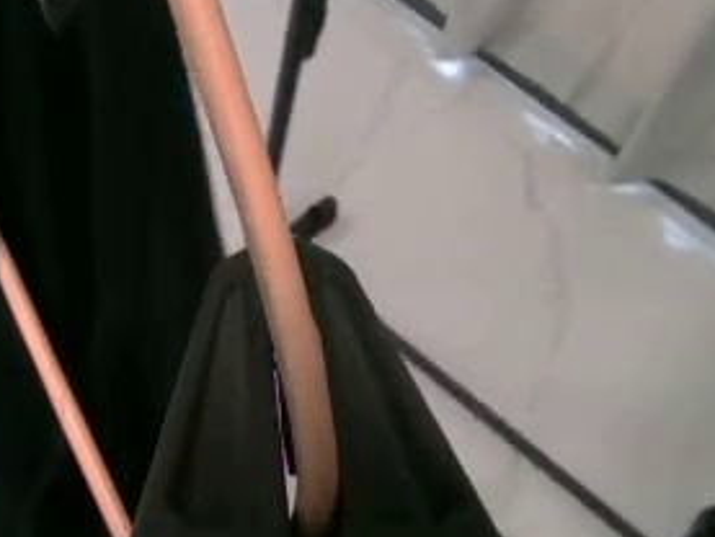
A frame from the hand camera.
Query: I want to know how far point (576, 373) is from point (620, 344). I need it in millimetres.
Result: The direct distance between point (576, 373) and point (620, 344) works out to 99 millimetres.
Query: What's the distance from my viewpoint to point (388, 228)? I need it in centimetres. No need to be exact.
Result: The estimated depth of point (388, 228) from the camera is 142 centimetres.
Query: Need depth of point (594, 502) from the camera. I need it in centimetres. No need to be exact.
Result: Measured from the camera, point (594, 502) is 123 centimetres away.
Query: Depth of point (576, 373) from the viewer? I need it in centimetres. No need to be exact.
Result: The estimated depth of point (576, 373) from the camera is 135 centimetres.
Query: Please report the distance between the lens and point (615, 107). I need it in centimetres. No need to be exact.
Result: From where the picture was taken, point (615, 107) is about 159 centimetres away.
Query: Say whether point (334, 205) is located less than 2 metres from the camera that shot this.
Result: Yes.
